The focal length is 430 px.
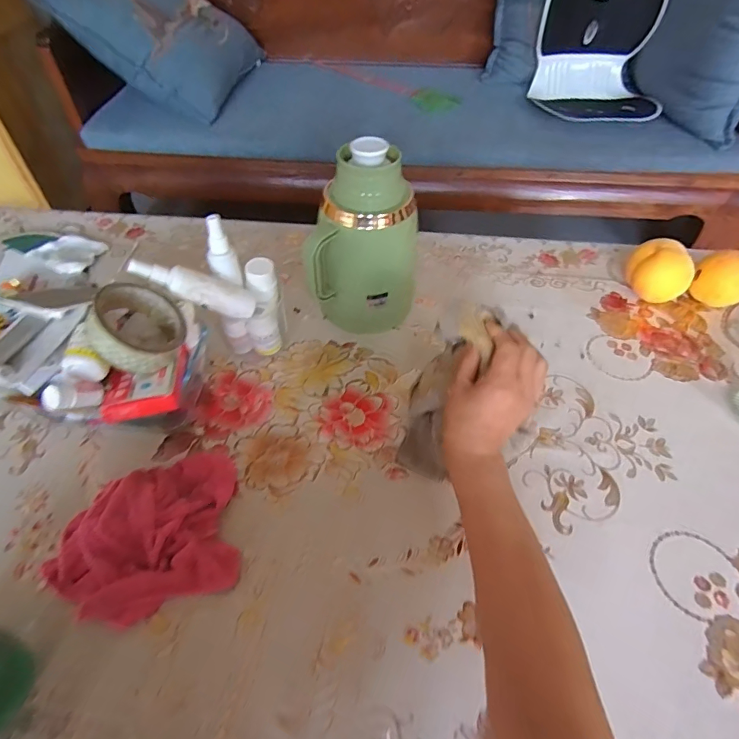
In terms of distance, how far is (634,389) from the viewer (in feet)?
1.865

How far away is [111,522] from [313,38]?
197.3 cm

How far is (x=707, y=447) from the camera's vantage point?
51.3 centimetres

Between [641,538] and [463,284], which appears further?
[463,284]

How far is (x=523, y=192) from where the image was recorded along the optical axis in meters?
1.366

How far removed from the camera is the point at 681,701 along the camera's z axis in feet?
1.179

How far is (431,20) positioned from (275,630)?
1848 millimetres

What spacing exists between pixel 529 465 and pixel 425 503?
0.131 metres

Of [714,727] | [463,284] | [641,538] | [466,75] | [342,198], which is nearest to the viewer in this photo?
[714,727]

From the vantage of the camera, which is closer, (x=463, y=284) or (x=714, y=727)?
(x=714, y=727)

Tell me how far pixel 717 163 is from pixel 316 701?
5.291 feet

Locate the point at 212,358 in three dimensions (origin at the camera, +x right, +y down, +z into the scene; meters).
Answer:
(-0.216, -0.014, 0.582)

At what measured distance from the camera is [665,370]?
59.3cm

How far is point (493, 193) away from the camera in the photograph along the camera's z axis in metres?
1.357

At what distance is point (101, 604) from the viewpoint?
14.55 inches

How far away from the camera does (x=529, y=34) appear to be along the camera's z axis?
4.568 ft

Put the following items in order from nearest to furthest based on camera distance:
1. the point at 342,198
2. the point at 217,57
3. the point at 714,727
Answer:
the point at 714,727 → the point at 342,198 → the point at 217,57

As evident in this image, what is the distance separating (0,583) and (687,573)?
0.664 m

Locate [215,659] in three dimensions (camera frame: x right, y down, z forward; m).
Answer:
(-0.135, 0.254, 0.360)

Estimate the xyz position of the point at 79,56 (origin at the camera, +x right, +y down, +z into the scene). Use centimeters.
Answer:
(-80.1, -86.0, 119.4)

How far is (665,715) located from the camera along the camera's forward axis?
13.92 inches

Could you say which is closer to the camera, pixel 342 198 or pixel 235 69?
pixel 342 198

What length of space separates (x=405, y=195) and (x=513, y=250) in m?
0.316
